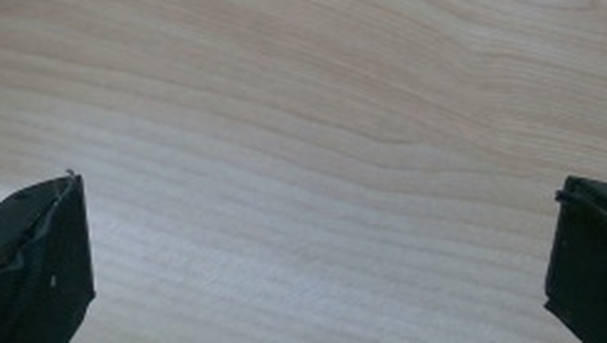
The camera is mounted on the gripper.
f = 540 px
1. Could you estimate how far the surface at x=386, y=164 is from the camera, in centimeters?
Maybe 18.9 cm.
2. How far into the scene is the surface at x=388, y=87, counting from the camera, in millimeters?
Its depth is about 202 mm.
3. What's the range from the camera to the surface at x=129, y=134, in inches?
7.1 in or so.
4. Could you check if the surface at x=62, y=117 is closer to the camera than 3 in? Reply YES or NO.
NO
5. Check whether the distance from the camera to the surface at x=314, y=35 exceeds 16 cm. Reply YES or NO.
YES
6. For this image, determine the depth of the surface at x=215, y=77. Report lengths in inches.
Maybe 7.6 in.
